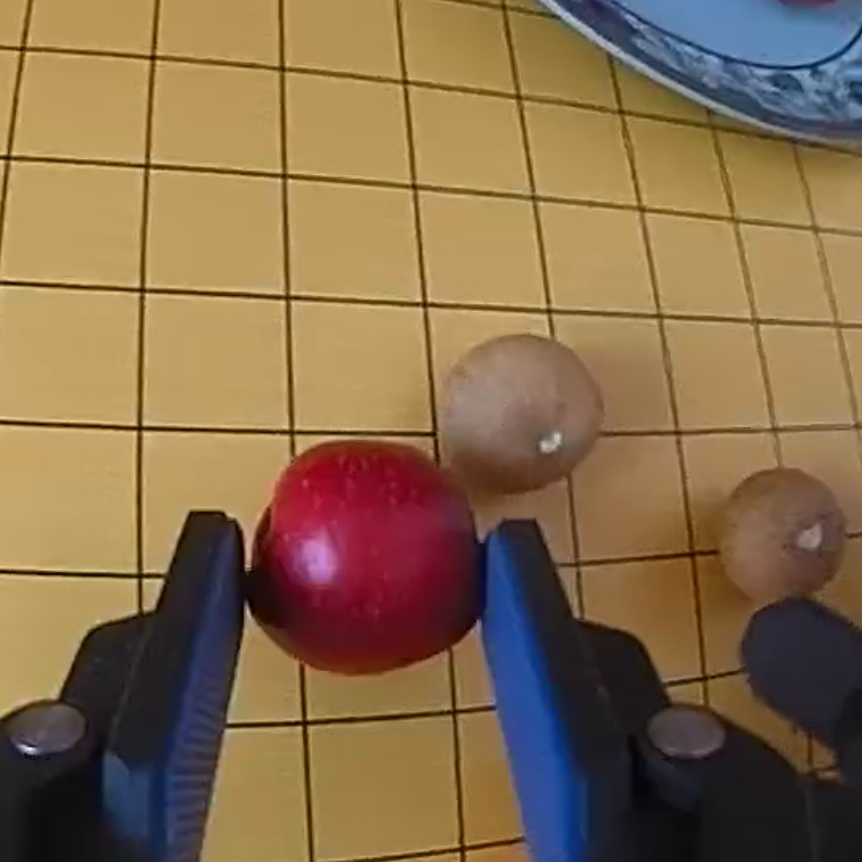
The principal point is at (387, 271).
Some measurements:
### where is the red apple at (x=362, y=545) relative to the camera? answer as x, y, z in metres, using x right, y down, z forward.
(0.001, 0.030, 0.112)

